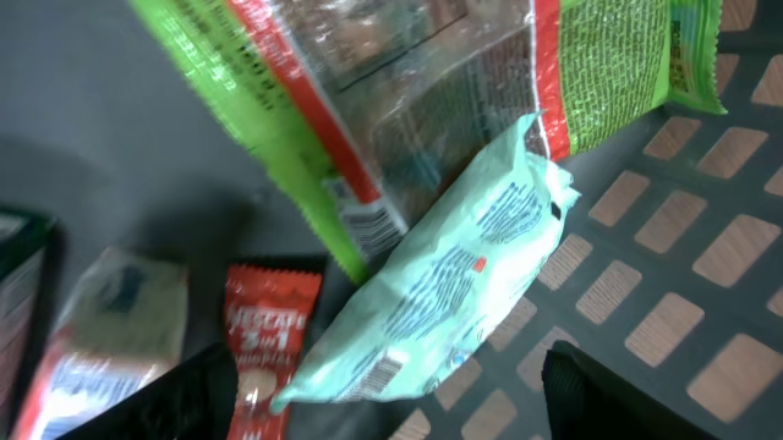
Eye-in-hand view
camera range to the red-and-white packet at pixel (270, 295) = 0.150 m
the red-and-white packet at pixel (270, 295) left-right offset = left by 0.045 m
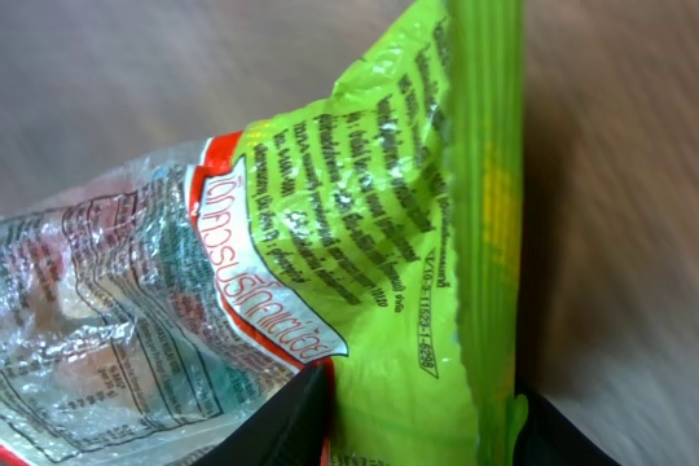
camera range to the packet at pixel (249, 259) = 0.078 m
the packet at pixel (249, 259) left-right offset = left by 0.030 m
